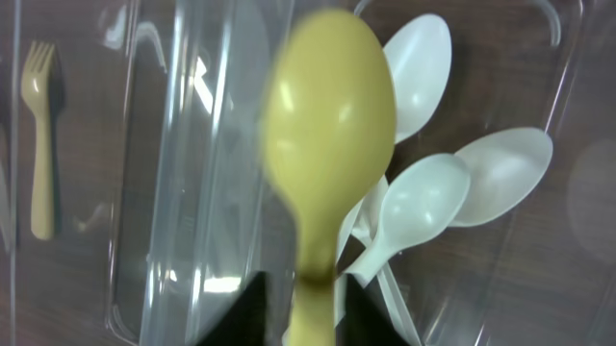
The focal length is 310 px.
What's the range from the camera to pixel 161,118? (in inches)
8.5 in
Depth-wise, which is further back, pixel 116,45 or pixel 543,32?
pixel 116,45
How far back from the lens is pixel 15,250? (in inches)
10.9 in
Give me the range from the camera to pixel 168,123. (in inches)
8.4 in
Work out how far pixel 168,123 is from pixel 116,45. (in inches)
2.7 in
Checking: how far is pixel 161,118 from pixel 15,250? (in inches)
7.9 in
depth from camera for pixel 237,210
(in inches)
8.2 in
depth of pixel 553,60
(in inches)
5.9 in
